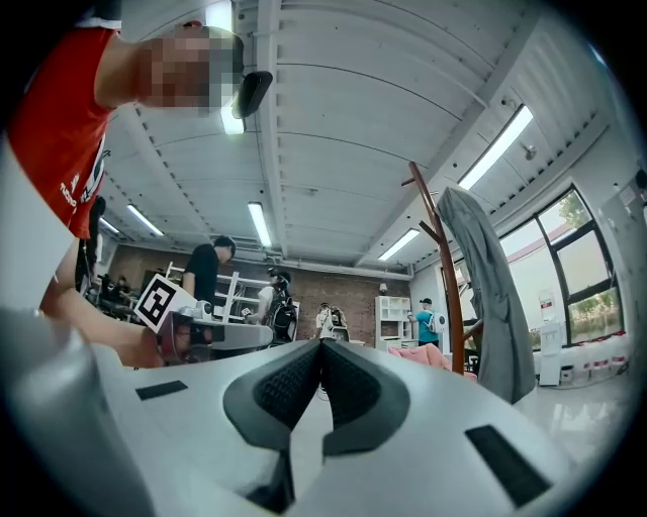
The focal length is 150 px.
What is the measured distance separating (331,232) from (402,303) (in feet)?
9.535

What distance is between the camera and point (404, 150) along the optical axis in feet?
4.882

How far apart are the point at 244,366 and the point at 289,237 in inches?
135.76

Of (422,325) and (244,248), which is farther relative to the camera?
(244,248)

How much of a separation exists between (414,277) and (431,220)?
465.9 centimetres

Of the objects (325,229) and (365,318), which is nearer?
(325,229)

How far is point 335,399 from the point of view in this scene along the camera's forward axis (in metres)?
0.084

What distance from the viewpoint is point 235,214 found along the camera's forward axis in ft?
9.036

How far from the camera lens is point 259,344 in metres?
0.166

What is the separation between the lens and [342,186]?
2.086 metres

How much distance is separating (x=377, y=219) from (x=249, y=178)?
2252mm

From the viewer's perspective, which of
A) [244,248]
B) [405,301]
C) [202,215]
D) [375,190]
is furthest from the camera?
[405,301]

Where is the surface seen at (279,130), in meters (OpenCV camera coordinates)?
(-0.506, -1.452, 1.389)

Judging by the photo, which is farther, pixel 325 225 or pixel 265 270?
pixel 265 270

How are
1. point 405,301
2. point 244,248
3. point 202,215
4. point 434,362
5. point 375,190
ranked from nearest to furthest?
point 434,362, point 375,190, point 202,215, point 244,248, point 405,301

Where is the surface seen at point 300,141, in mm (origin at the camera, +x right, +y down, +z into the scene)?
(-277, -1373, 1519)

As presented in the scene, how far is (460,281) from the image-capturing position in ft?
9.798

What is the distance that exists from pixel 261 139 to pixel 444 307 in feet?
16.241

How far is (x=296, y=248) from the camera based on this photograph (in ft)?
12.470

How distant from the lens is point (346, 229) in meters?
3.009

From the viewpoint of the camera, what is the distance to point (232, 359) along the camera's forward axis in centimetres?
6.4

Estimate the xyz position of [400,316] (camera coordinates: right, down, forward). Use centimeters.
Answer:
(212.2, 159.4, 386.6)

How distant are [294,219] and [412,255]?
3.239m
